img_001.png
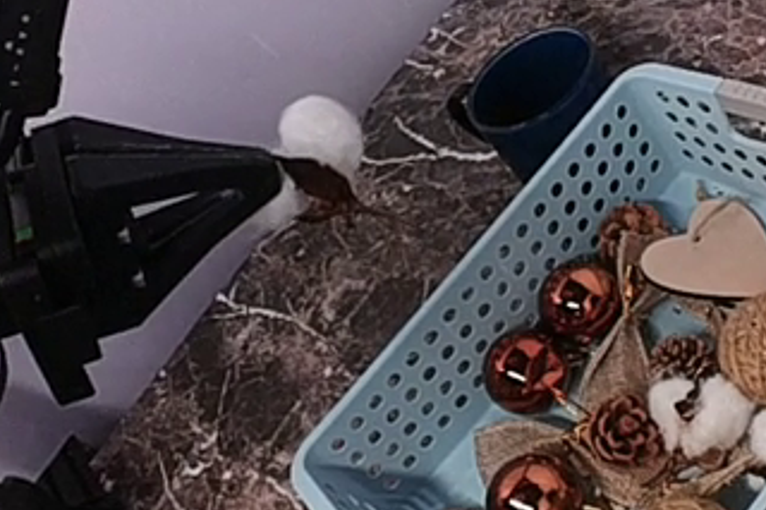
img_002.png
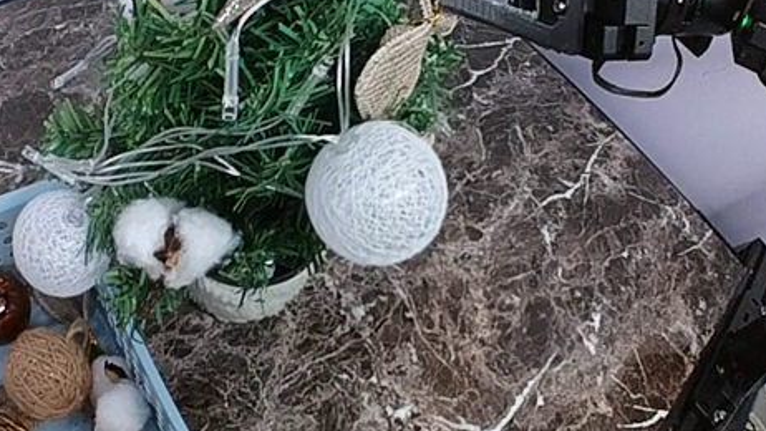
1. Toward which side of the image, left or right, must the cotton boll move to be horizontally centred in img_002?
right
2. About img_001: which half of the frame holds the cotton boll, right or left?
right
